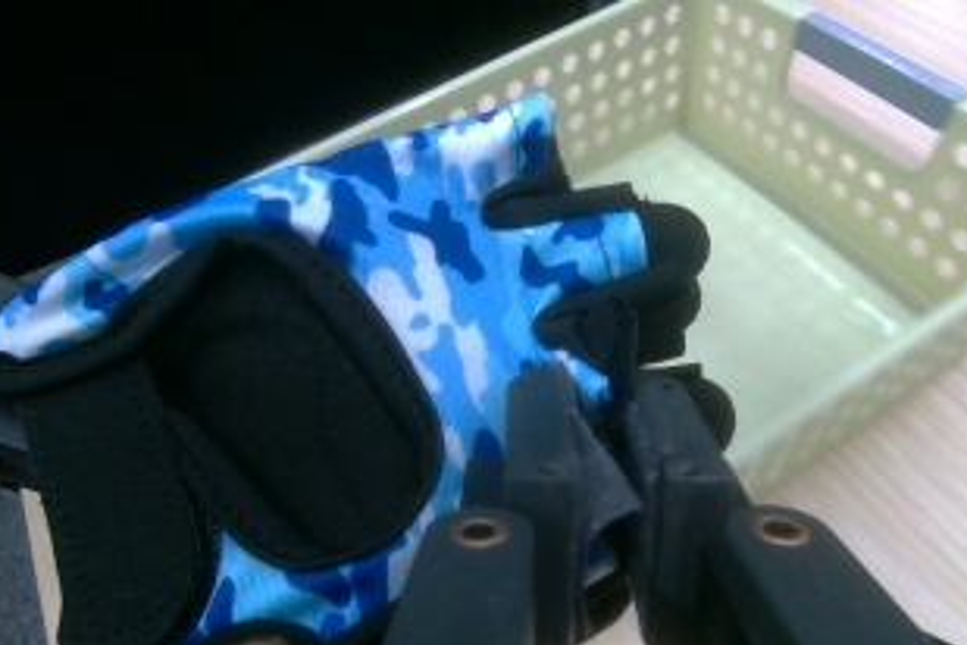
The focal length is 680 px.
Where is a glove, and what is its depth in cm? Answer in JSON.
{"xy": [255, 364], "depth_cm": 9.1}
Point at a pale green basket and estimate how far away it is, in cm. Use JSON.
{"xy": [887, 198], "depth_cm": 29.7}
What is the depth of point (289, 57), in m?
0.476
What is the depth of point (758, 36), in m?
0.319
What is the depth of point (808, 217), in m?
0.337
